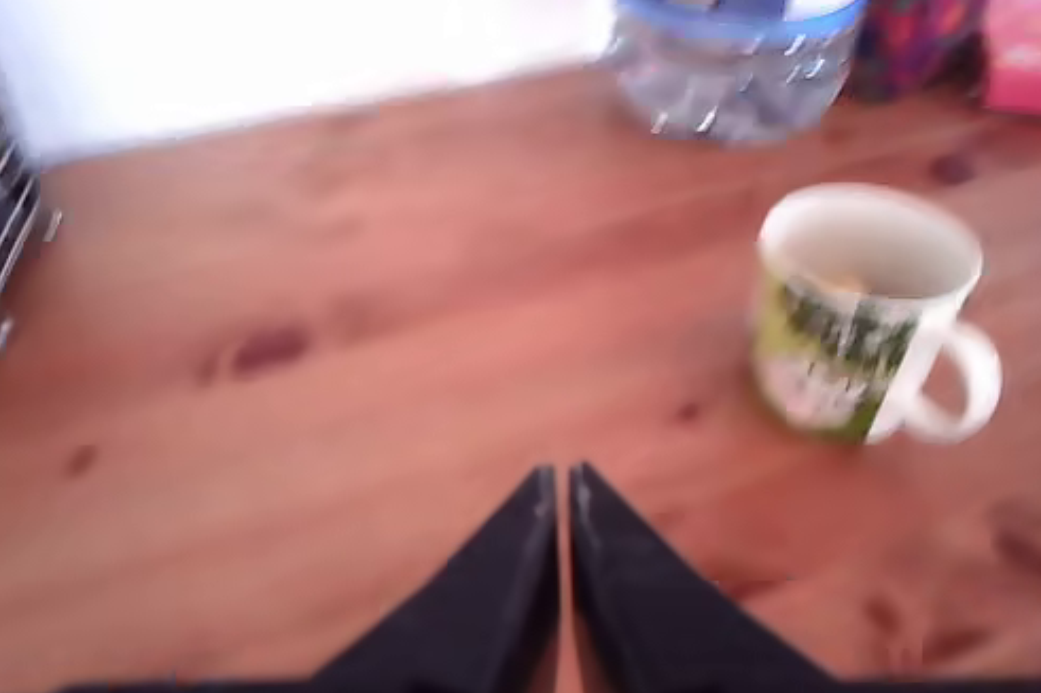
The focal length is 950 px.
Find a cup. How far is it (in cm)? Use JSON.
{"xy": [870, 270], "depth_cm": 42.1}
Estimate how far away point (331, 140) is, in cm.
59.5
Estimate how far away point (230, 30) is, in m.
0.568
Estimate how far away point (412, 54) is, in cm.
62.8
